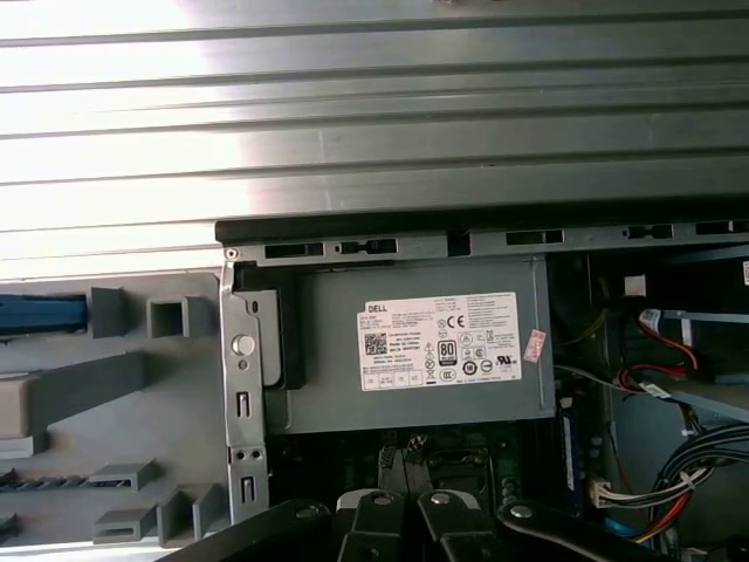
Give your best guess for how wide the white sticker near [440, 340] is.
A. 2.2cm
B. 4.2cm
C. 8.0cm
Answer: B.
